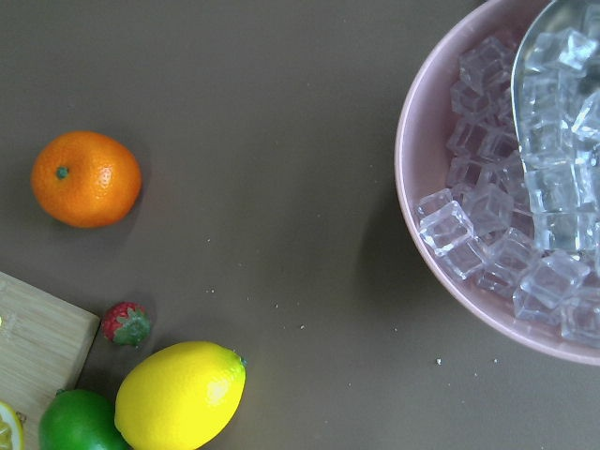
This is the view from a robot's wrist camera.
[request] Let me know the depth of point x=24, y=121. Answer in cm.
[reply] Depth: 37.8 centimeters.
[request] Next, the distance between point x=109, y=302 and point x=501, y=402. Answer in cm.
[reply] ~29.9 centimeters
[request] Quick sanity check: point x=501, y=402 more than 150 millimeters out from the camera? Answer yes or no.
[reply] yes
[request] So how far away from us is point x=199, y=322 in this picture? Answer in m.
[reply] It's 0.332 meters away.
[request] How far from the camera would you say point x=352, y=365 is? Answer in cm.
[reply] Depth: 31.2 centimeters.
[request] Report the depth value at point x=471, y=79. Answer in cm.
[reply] Looks like 26.3 centimeters.
